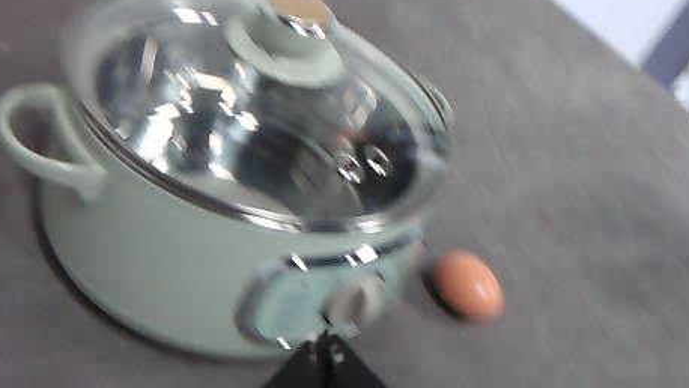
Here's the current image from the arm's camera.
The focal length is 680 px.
Cropping in from just one edge, from which edge, top or bottom, would the round knob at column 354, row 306 survive longer than the pot side handle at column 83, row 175?
(A) top (B) bottom
Answer: A
If objects are stored in an array ordered by image column, with index 0 at the left, which gets index 0: the brown-orange egg at column 468, row 286 or the round knob?
(A) the round knob (B) the brown-orange egg
Answer: A
After a horizontal flip of the picture, which one should I tell a viewer is the rightmost, the brown-orange egg at column 468, row 286 or the pot side handle?
(A) the brown-orange egg (B) the pot side handle
Answer: B
To hold on to the pot side handle for as long as possible while panning, which way should the camera go, left or right?
(A) left (B) right
Answer: A
Ranking the objects by how close they appear to the image's bottom edge, closest first, does the pot side handle rank above the brown-orange egg at column 468, row 286?
(A) yes (B) no
Answer: B
Suppose a cable pulls the pot side handle and the brown-orange egg at column 468, row 286 toward the lens at the same speed. Does the pot side handle arrive first?
(A) yes (B) no
Answer: A
